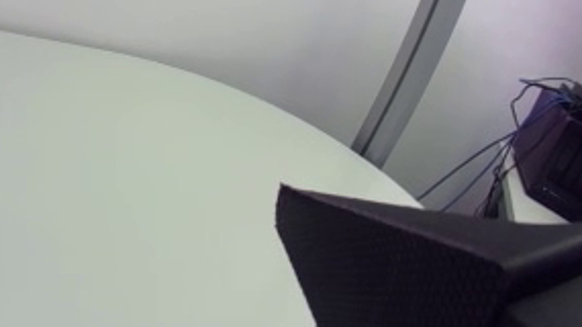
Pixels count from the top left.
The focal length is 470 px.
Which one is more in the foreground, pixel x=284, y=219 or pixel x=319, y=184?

pixel x=284, y=219

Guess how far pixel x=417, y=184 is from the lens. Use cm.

roughly 131.3cm

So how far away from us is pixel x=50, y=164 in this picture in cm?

roughly 44.6cm

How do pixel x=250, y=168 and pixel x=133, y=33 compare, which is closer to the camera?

pixel x=250, y=168

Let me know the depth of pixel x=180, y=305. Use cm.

roughly 38.6cm

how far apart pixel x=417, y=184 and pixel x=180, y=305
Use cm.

roughly 103.5cm

